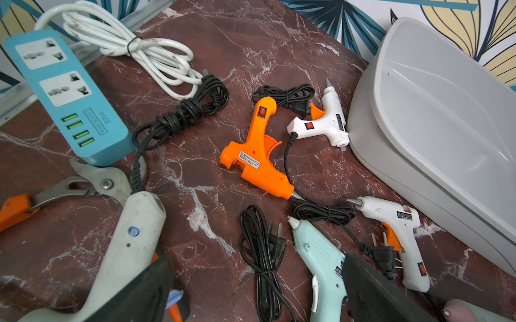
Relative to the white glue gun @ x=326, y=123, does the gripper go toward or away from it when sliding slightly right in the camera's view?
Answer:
Toward.
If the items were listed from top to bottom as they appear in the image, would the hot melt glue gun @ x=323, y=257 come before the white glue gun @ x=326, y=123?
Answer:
No.
